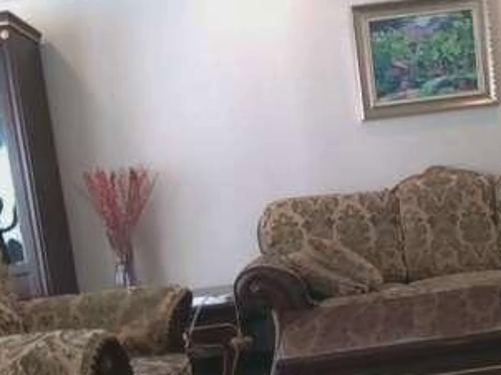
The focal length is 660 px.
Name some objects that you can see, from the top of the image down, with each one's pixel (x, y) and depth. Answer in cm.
- red dried flowers: [121, 196]; 371.3 cm
- glass vase: [125, 266]; 366.0 cm
- beige pillow: [327, 267]; 307.1 cm

